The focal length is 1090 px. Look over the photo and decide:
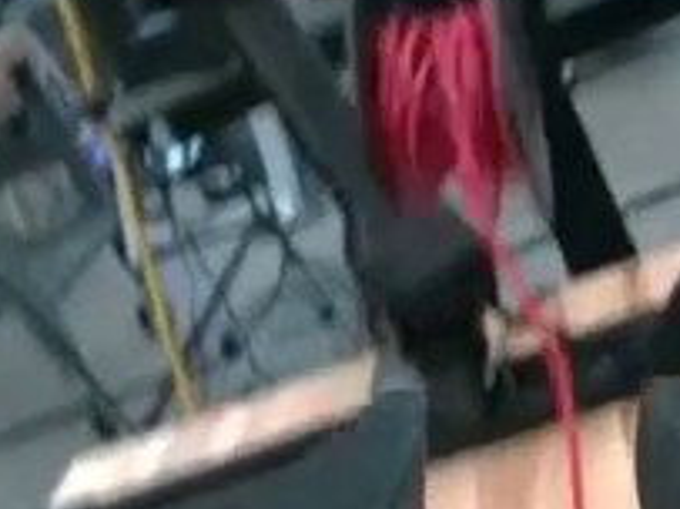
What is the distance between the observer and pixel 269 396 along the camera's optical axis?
93.7cm

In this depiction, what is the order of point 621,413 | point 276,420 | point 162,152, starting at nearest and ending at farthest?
point 621,413
point 276,420
point 162,152

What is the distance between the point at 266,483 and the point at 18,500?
8.128ft

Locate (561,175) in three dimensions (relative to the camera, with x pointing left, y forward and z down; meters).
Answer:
(-0.233, 1.124, -0.083)

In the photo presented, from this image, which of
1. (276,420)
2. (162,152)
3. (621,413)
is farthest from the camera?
(162,152)

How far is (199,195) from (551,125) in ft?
5.727

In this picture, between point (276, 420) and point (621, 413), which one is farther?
point (276, 420)

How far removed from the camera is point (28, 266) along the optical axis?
3.176m

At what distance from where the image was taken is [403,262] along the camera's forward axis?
0.679 metres

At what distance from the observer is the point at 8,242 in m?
3.072

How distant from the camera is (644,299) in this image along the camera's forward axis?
795 millimetres

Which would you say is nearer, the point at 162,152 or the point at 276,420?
the point at 276,420

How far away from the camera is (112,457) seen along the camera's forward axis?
0.985 meters

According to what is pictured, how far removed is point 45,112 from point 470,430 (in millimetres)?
3113

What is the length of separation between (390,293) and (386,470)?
600 millimetres

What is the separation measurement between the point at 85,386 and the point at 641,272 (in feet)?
8.305

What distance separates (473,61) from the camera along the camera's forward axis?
245 mm

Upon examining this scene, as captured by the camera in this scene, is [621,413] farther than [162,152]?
No

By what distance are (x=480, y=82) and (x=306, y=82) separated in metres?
0.437

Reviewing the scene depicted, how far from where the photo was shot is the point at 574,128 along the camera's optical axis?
110.5 centimetres

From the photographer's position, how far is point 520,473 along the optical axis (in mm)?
686

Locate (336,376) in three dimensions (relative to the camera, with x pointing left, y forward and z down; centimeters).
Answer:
(0.0, 91.2, 10.2)

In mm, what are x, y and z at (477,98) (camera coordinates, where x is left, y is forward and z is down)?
(-32, 245, -35)
